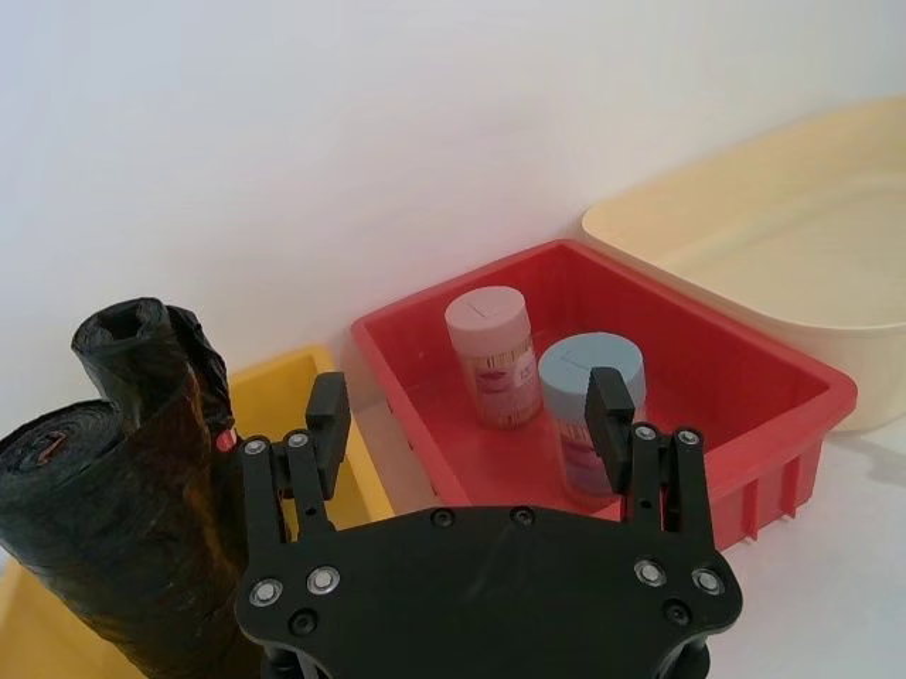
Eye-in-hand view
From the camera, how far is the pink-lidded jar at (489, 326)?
About 33.1 cm

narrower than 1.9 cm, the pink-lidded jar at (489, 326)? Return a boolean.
False

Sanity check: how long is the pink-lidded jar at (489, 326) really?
About 9.3 cm

